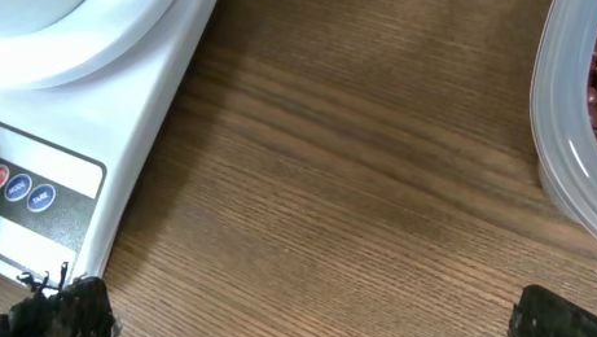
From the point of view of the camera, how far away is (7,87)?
0.20 m

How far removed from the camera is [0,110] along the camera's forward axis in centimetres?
20.3

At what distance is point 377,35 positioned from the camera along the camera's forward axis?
191 mm

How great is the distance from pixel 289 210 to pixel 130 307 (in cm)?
8.3

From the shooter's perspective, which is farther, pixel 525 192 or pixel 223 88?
pixel 223 88

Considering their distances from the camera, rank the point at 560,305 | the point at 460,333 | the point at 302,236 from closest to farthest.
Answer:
the point at 560,305 → the point at 460,333 → the point at 302,236

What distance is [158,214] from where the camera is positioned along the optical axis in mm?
197

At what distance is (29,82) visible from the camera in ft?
0.62

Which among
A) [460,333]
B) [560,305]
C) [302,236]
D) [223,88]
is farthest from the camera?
[223,88]

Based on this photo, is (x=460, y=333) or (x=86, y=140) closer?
(x=460, y=333)

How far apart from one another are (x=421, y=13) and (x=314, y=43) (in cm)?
5.1

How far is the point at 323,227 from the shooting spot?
0.18m

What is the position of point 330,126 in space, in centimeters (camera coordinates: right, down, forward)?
(1.5, -1.9, 18.7)

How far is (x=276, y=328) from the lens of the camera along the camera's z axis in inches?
6.86

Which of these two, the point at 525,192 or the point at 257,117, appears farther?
the point at 257,117

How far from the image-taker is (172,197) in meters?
0.20

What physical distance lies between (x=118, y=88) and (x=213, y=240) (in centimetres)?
7.9

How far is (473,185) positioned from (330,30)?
9.6 centimetres

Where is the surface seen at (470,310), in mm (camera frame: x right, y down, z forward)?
(66, 54, 159)

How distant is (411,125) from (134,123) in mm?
120

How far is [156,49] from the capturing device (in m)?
0.19

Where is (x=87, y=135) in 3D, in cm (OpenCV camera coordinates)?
(-9.3, -1.5, 18.8)

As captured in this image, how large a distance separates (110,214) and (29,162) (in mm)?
49
